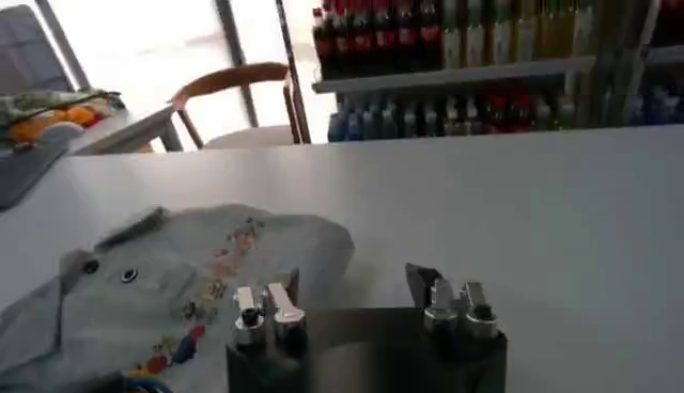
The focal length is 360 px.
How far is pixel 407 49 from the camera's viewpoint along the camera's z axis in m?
1.15

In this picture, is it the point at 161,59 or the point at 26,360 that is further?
the point at 161,59

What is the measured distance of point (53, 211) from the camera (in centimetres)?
52.7

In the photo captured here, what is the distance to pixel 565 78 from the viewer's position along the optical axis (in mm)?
1231

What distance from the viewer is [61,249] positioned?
0.42 meters

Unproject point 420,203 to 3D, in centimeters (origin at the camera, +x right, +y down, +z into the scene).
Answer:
(8.2, 0.0, 38.9)

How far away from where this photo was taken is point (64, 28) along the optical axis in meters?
2.17

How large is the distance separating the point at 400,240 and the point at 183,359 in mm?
203

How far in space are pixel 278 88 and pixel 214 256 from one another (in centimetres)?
182.4

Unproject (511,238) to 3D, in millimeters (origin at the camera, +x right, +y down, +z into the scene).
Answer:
(148, 31, 316)

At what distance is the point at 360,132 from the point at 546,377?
3.854 feet

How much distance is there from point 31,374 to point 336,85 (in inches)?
45.75

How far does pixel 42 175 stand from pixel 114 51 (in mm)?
1945

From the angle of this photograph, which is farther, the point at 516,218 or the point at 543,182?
the point at 543,182

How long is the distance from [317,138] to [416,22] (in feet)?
2.96

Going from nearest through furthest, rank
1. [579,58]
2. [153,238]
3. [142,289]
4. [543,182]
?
[142,289] < [153,238] < [543,182] < [579,58]

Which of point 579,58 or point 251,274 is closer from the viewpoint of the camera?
point 251,274

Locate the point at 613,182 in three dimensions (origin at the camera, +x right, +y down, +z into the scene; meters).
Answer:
(0.281, -0.022, 0.367)

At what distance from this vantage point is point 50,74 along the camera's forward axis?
7.499 ft

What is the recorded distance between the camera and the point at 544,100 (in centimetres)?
116.4

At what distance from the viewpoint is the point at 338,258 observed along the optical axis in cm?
29.0

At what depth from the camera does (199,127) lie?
224.2 cm

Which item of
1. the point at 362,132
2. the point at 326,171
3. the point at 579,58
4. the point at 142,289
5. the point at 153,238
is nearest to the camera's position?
the point at 142,289
